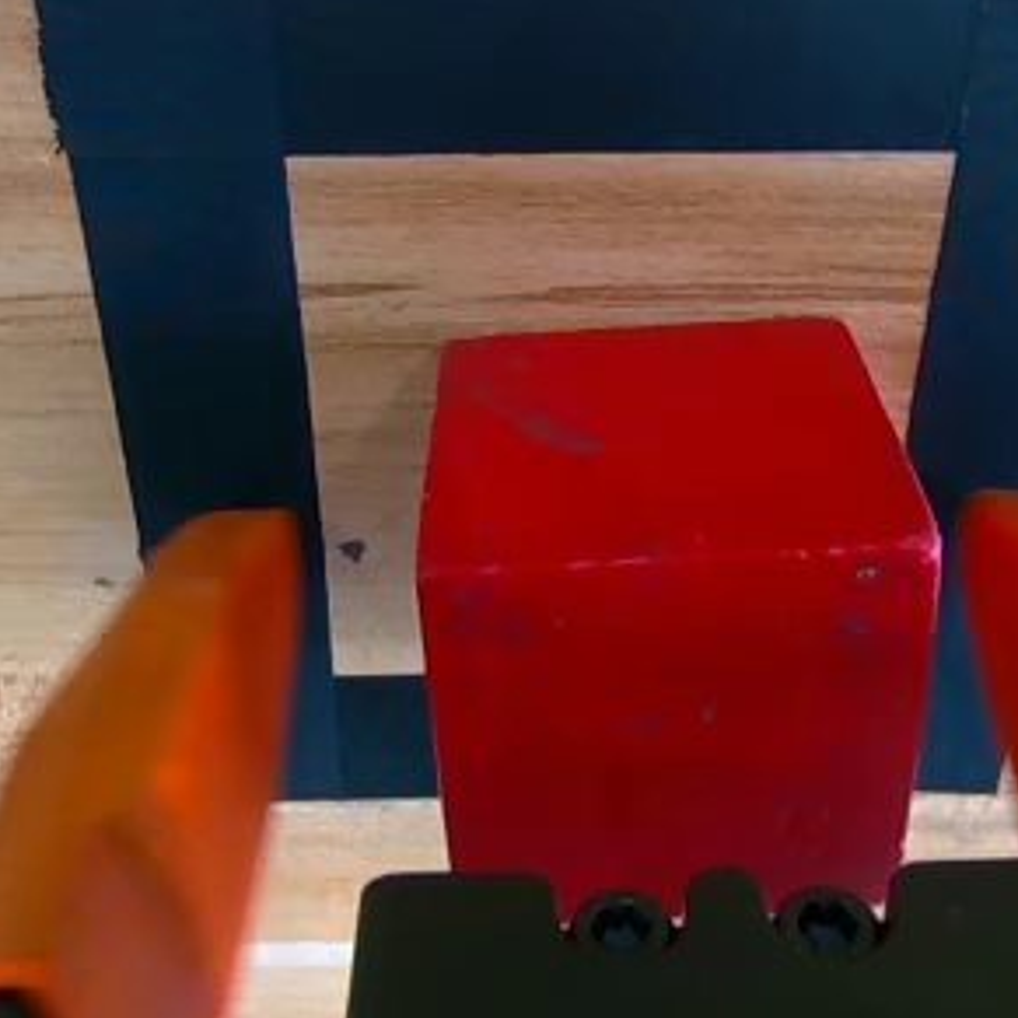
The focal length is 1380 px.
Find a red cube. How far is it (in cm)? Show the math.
Location: (676, 543)
Edges: (426, 629), (936, 603)
Size in the image = √((936 - 426)² + (629 - 603)²) = 511 px
Actual size ≈ 4.1 cm
Depth = focal length · actual size / size in the image = 1380 · 4.1 / 511 = 11.1 cm
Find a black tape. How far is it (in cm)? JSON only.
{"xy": [218, 47], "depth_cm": 12.2}
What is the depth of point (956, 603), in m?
0.155
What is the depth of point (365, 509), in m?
0.148
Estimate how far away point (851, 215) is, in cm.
13.1
